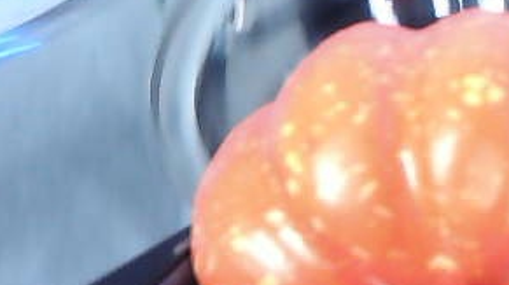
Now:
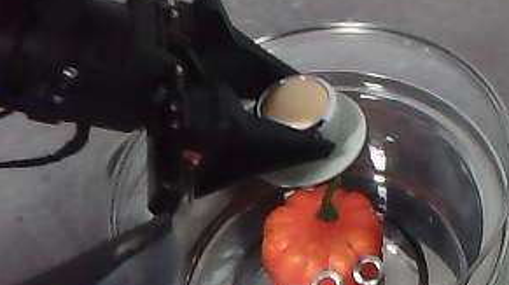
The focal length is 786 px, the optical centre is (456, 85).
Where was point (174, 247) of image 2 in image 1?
on the gripper
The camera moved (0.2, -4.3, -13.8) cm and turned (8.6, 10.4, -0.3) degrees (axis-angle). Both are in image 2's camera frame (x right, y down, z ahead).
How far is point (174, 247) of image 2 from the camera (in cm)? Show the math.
Same point in image 1: it moves with the camera, so can't triangulate
Estimated depth ≈ 12.6 cm
